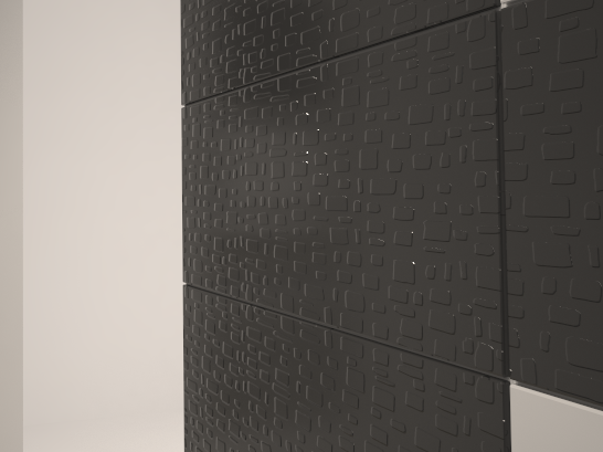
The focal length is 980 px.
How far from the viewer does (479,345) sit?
769mm

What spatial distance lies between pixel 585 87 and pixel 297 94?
504mm

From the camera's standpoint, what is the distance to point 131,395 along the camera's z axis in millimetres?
5776

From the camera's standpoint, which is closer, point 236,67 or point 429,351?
point 429,351

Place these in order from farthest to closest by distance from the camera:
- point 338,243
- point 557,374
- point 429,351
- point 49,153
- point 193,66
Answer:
point 49,153, point 193,66, point 338,243, point 429,351, point 557,374

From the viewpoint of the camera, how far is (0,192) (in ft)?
8.44

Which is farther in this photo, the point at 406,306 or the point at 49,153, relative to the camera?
the point at 49,153

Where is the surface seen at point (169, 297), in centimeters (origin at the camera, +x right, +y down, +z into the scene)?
(-78, 42, 584)

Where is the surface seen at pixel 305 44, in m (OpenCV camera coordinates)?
(0.00, -0.20, 1.08)

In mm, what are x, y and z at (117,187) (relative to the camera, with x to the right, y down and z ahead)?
(-1067, -227, 5702)

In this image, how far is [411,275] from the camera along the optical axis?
34.2 inches

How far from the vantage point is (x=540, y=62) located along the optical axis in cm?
68

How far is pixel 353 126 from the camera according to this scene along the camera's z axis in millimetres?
967

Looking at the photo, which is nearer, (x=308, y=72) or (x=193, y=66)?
(x=308, y=72)

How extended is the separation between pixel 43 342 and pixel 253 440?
4538 millimetres

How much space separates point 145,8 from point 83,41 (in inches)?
16.6

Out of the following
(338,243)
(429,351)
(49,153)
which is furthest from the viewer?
(49,153)

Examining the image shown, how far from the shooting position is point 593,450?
648 millimetres

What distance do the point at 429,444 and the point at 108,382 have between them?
5070 mm

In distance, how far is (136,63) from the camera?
5.72m

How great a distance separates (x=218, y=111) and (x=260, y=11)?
0.69 ft

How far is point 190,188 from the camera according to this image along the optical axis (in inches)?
59.5

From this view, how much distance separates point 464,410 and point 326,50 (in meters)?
0.42
